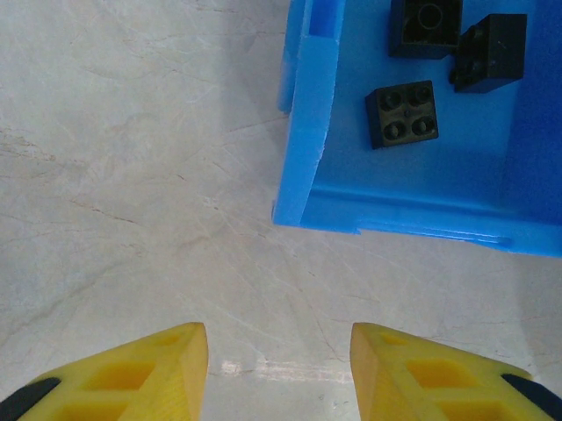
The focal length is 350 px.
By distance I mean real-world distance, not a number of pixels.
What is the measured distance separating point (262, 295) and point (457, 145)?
0.487 feet

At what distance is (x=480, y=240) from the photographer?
16.3 cm

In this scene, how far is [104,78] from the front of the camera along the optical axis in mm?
199

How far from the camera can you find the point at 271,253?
0.212 metres

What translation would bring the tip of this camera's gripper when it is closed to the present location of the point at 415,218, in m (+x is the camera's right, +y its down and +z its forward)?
(0.063, -0.032, 0.064)

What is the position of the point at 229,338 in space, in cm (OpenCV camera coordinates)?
(-2.9, 8.0, 21.6)

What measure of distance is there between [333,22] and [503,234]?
12.8 centimetres

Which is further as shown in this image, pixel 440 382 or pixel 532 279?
pixel 532 279

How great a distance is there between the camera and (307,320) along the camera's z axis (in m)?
0.217

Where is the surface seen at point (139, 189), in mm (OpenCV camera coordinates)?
(-82, -14, 206)

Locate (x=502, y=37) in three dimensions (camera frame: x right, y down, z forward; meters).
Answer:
(0.114, -0.088, 0.172)

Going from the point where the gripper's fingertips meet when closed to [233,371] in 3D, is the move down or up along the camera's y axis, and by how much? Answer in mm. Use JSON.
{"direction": "down", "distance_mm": 67}

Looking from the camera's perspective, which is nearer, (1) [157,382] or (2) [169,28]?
(1) [157,382]

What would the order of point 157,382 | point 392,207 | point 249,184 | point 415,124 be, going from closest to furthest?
point 157,382 < point 392,207 < point 415,124 < point 249,184

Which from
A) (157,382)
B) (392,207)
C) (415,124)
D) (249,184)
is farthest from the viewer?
(249,184)

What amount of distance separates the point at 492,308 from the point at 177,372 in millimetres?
223

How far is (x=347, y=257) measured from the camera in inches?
8.44

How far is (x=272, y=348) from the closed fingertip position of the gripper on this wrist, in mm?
136

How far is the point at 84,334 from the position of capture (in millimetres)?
213

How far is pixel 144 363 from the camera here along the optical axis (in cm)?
7.0

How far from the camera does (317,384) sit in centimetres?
22.1

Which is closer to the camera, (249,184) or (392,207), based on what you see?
(392,207)

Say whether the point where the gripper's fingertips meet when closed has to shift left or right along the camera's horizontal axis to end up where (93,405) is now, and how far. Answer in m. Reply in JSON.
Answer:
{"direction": "left", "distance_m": 0.031}

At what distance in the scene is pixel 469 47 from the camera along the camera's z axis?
0.606 feet

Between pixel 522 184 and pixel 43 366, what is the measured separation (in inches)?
12.25

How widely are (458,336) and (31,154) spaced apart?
28.8 centimetres

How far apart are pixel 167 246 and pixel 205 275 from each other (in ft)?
0.097
